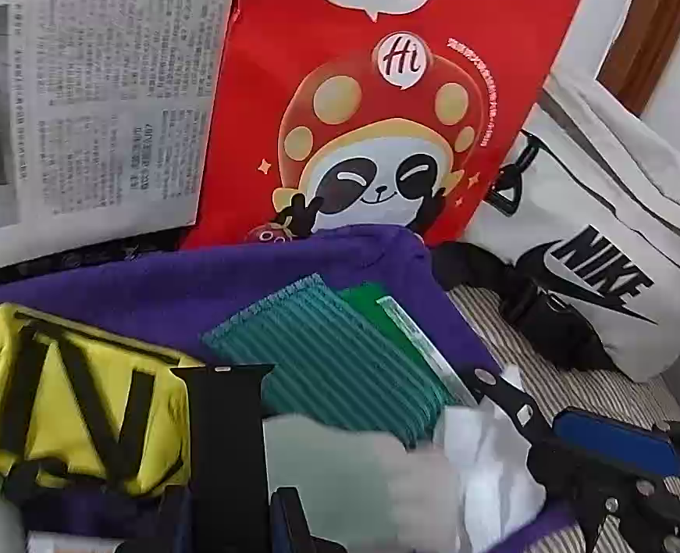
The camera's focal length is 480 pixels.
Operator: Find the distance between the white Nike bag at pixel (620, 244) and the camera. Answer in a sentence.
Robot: The depth of the white Nike bag at pixel (620, 244) is 35.2 cm.
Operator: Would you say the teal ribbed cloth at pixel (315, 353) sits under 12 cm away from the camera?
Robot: No.
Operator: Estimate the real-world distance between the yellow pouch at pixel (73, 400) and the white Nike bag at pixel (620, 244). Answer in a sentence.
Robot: The estimated distance from the white Nike bag at pixel (620, 244) to the yellow pouch at pixel (73, 400) is 39.8 cm.
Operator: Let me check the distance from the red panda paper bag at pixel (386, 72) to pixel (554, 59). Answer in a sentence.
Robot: The distance separating the red panda paper bag at pixel (386, 72) and pixel (554, 59) is roughly 16.6 cm.
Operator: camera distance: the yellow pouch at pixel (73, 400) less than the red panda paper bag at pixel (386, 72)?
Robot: Yes.
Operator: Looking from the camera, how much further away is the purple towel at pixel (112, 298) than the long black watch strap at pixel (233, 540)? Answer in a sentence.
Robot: The purple towel at pixel (112, 298) is more remote from the camera than the long black watch strap at pixel (233, 540) by 11.6 cm.
